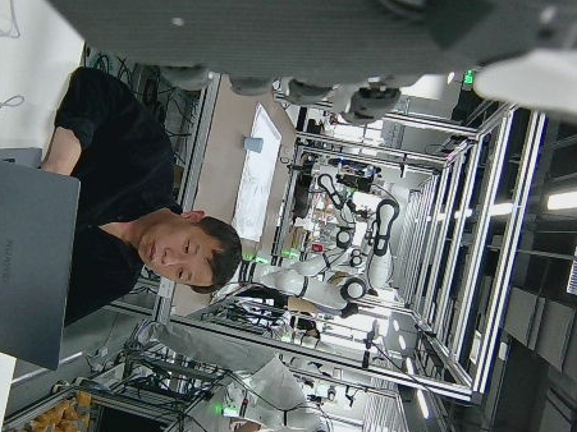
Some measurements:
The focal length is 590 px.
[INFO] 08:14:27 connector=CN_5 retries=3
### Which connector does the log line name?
The log line names connector CN_5.

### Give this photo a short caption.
Man in black among robot arms, seen sideways

### What is the Euclidean distance between point x=179, y=224 and the seated person at pixel x=124, y=224? Tell me briefly.
Somewhere around 14.6 cm.

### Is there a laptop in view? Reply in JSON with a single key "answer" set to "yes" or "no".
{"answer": "yes"}

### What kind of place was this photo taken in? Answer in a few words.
A robotics lab or workshop

